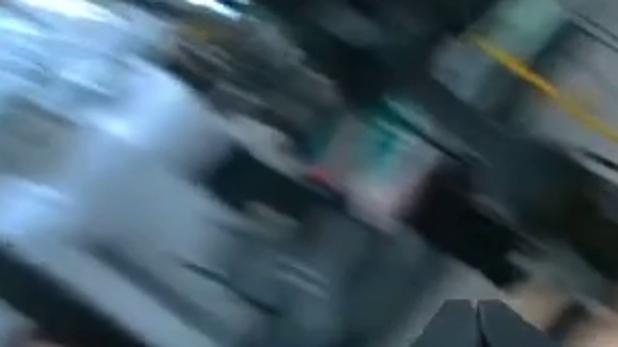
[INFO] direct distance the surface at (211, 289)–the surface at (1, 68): 6 feet
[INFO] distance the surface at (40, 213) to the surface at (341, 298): 6 feet
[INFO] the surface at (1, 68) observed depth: 14 feet
